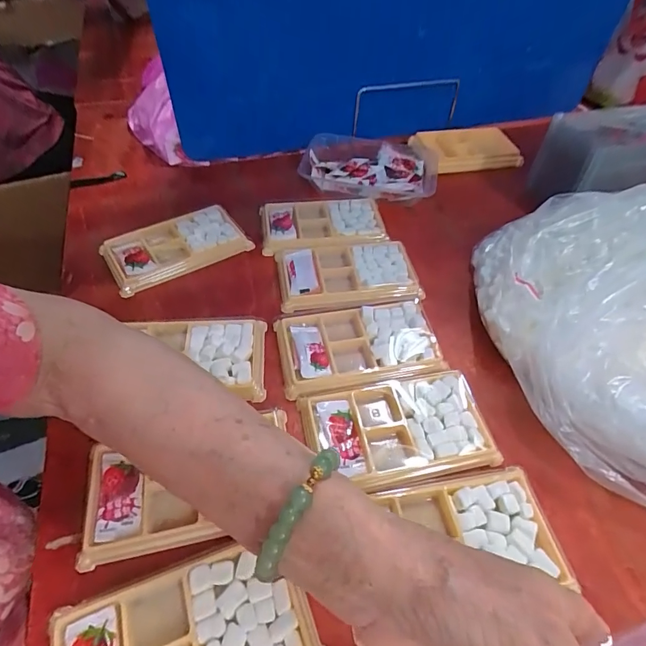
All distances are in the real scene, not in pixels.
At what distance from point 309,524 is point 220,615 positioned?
0.344 feet

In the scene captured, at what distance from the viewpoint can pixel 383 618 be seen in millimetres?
166

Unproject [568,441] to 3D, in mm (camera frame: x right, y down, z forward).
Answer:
(167, 81, 283)

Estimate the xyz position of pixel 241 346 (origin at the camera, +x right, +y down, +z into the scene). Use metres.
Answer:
(-0.068, 0.020, 0.349)

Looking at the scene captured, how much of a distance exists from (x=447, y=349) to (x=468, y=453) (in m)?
0.10

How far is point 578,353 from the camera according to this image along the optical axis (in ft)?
0.99

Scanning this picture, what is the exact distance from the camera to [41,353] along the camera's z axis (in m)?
0.23

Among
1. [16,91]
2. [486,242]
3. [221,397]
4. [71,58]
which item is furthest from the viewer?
[71,58]

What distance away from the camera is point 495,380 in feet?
1.17

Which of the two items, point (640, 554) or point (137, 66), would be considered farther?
point (137, 66)

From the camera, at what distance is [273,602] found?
0.24 m

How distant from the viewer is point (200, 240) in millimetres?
438

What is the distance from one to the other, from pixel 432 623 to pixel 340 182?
0.46 m

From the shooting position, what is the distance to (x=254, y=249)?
1.463 ft

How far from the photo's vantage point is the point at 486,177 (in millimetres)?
578

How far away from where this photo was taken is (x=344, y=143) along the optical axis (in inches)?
22.51

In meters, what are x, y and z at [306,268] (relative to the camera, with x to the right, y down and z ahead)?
(-0.017, -0.053, 0.410)

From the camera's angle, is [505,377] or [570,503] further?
[505,377]

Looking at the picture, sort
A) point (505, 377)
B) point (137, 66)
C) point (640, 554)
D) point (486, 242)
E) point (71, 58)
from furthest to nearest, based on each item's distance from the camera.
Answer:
point (71, 58) > point (137, 66) > point (486, 242) > point (505, 377) > point (640, 554)

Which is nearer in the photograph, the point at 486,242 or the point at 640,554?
the point at 640,554

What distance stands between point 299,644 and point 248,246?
345mm

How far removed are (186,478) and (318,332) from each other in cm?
18.8

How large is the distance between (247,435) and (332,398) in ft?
0.42
